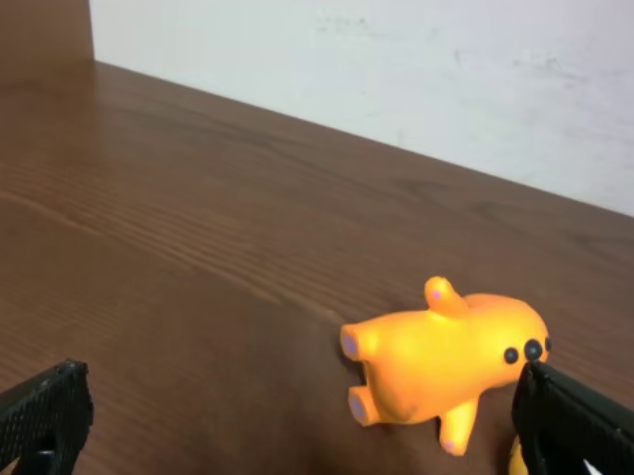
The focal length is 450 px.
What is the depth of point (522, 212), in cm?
52.0
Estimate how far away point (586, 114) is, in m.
0.516
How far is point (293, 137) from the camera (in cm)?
58.6
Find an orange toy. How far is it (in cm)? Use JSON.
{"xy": [444, 352], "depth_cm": 24.5}
